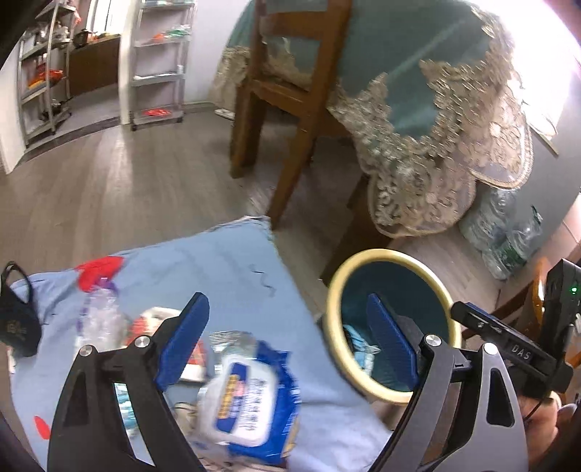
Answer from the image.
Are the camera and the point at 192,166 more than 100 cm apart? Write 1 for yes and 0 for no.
0

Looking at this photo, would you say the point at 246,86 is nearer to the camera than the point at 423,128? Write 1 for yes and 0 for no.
0

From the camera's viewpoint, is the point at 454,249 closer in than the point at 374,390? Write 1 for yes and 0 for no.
0

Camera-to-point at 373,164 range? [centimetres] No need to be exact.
Roughly 38 cm from the viewpoint.

